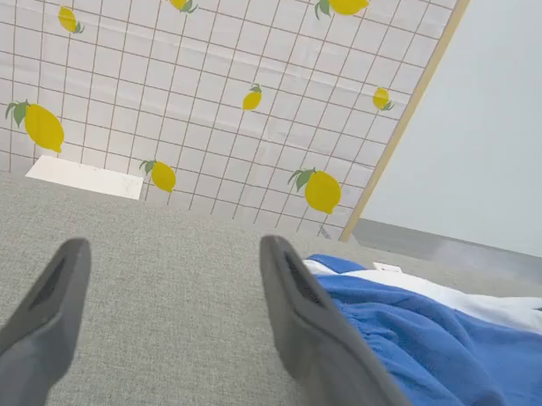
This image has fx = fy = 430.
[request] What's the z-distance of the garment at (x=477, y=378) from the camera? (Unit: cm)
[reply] Approx. 22.9 cm.
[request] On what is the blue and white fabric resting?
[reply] The blue and white fabric is resting on a grey textured surface.
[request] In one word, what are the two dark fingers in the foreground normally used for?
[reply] Grasping
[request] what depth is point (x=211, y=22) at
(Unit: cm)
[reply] Approx. 75.5 cm.
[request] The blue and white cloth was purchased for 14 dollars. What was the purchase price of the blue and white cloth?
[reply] The purchase price of the cloth was 14 dollars.
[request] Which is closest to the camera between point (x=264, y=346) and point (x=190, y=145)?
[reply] Point (x=264, y=346).
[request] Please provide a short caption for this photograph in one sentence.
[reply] A gripper faces a blue and white cloth and a backdrop patterned with lemons.
